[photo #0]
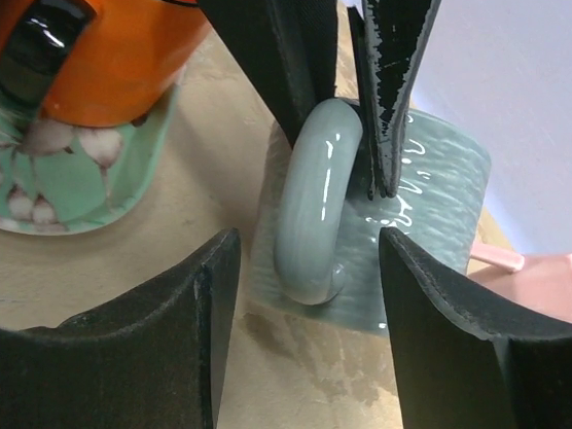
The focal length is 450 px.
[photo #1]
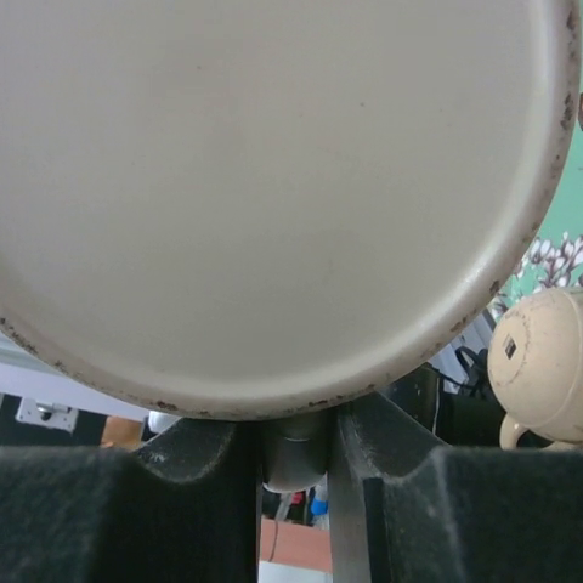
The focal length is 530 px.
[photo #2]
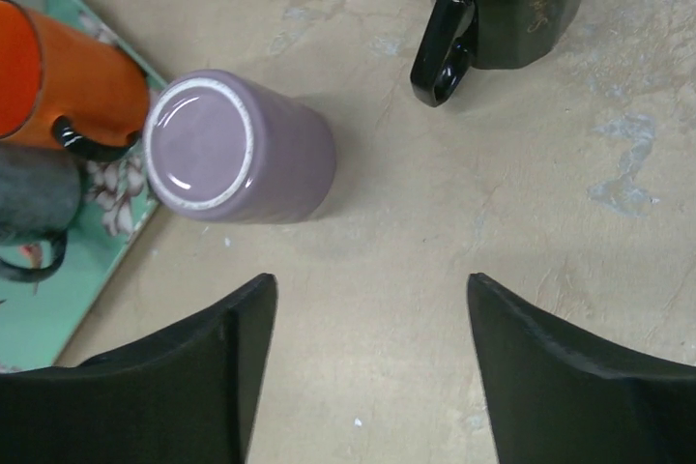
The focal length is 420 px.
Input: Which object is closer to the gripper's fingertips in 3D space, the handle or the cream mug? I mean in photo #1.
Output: The cream mug.
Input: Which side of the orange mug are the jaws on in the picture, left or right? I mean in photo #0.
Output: Right.
